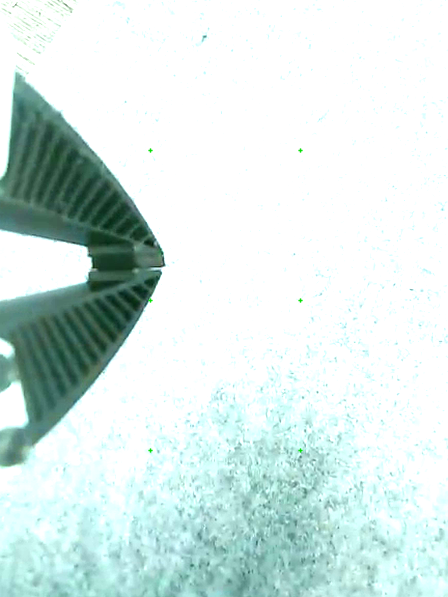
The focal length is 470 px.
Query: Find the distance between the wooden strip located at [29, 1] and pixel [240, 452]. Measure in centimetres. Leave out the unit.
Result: 120.6
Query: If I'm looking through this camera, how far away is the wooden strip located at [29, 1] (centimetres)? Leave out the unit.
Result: 106.4
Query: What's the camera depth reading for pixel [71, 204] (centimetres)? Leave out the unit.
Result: 9.4
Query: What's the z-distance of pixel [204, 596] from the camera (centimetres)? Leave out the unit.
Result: 23.3
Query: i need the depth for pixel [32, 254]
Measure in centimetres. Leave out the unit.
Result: 26.7
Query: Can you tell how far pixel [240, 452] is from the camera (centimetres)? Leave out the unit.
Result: 23.7
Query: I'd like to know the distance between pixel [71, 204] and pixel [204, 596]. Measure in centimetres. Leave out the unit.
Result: 21.7
